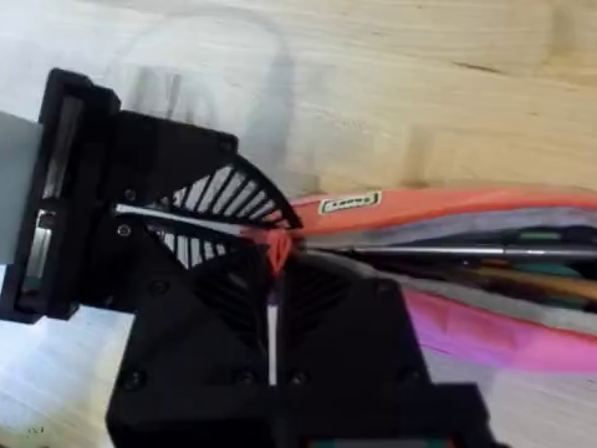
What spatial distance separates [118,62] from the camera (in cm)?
36.7

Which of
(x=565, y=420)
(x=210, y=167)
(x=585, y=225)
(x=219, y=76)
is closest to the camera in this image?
(x=210, y=167)

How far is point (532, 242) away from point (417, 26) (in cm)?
16.4

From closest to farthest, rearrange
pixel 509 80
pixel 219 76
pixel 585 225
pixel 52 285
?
pixel 52 285, pixel 585 225, pixel 509 80, pixel 219 76

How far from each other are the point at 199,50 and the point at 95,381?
27.2 centimetres

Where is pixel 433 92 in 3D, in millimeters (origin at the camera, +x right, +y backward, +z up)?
(88, -306, 87)

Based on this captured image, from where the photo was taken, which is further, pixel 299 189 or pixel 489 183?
pixel 299 189

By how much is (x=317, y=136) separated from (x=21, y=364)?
0.306m

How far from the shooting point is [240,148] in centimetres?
33.5

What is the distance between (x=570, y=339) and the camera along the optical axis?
0.668 ft

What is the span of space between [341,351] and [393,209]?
127 mm

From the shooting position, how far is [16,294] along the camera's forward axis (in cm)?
16.6

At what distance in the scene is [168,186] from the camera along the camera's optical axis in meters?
0.189

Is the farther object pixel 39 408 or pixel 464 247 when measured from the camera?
pixel 39 408

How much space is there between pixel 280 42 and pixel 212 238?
0.198 metres

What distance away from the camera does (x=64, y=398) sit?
1.158ft

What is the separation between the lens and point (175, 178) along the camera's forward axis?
18.9 cm

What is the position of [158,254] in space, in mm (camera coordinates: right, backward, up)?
(-57, -182, -12)

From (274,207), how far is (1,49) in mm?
354

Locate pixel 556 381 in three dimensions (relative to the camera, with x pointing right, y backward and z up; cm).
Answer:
(14.9, -27.5, -9.1)

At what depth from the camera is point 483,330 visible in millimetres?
223

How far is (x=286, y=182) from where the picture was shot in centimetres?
32.4

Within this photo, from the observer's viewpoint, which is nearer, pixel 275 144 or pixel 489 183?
pixel 489 183
